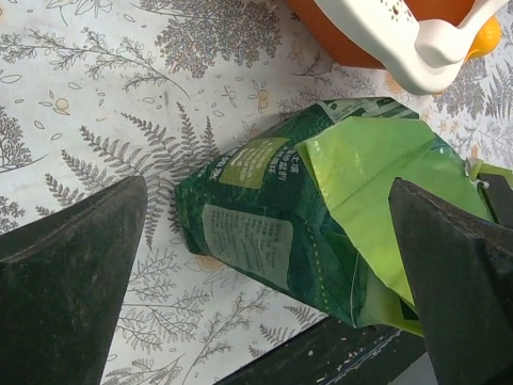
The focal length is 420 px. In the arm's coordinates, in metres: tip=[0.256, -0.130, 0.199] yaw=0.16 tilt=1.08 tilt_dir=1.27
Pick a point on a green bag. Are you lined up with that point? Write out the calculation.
Green bag: at (291, 208)
Where the gripper would land if lowered straight down: (105, 170)
Offset right in the image: about 0.078 m
Offset up in the image: about -0.022 m
Image right, in the arm's axes = (cos(yaw), sin(yaw)) = (cos(0.16), sin(0.16)) = (0.987, 0.159)
Image up, in the arm's axes = (-sin(yaw), cos(yaw)) = (-0.159, 0.987)
Move = offset right * image right + offset up * image up = 0.078 * (0.987, 0.159) + (-0.022) * (-0.159, 0.987) = (0.080, -0.009) m
New position = tip + move = (0.256, -0.130) + (0.080, -0.009) = (0.336, -0.139) m
Distance to move = sqrt(0.080^2 + (-0.009)^2) = 0.081 m
Lined up (within 0.02 m)? 0.081 >= 0.02, so no
